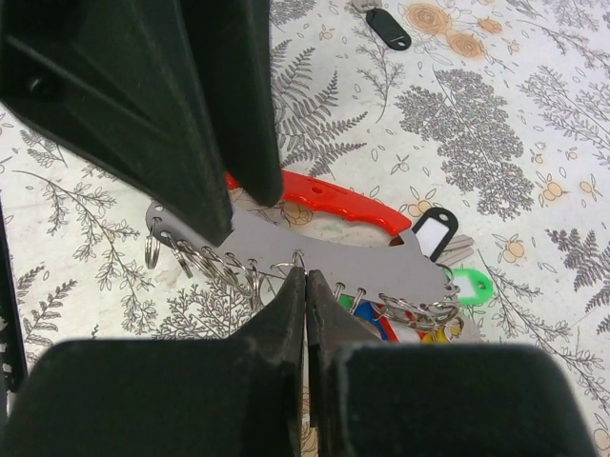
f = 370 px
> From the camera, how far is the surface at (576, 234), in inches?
9.3 in
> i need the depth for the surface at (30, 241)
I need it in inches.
7.9 in
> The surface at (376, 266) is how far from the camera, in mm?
181 mm
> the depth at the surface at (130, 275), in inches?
7.8 in
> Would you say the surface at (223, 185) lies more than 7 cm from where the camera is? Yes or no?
yes
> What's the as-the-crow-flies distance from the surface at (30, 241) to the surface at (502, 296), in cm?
26.6 cm
